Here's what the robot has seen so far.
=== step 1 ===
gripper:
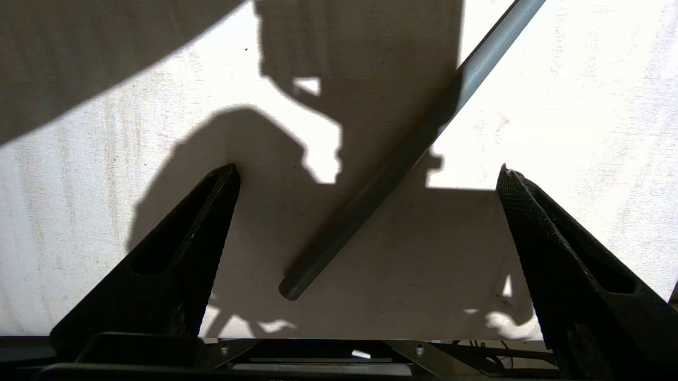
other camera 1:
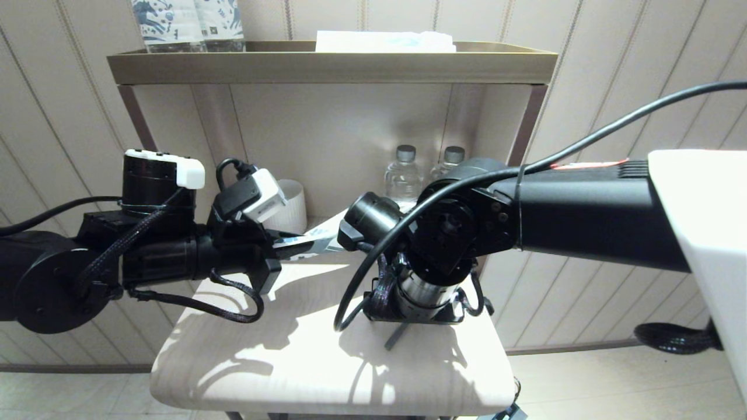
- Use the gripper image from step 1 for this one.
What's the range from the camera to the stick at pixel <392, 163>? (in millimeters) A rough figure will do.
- About 115 mm from the camera.
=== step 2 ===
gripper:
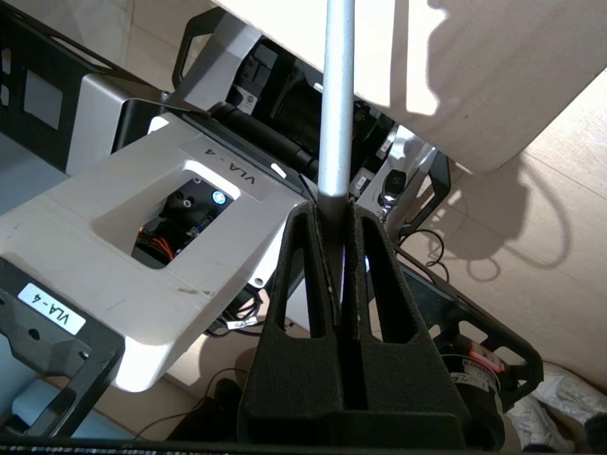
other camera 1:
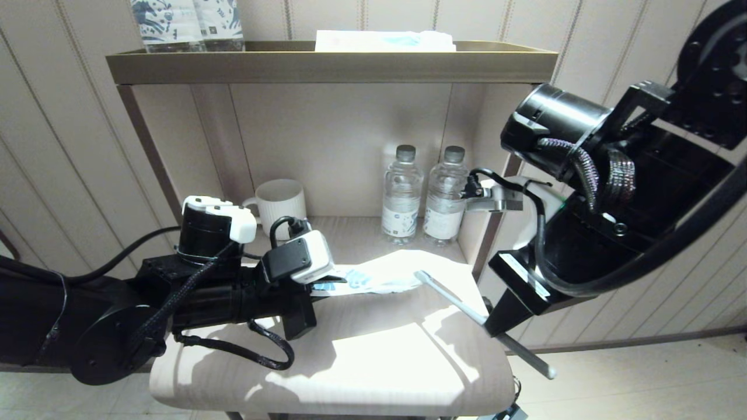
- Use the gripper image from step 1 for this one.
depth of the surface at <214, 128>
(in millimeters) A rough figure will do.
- 116 mm.
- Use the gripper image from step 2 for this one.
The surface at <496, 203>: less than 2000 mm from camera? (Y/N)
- Y
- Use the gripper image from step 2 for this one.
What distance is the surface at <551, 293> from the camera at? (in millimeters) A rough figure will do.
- Around 1063 mm.
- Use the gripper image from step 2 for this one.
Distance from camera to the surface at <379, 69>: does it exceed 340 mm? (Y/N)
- N
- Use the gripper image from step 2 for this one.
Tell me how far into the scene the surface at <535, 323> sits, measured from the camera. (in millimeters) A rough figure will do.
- Its depth is about 1128 mm.
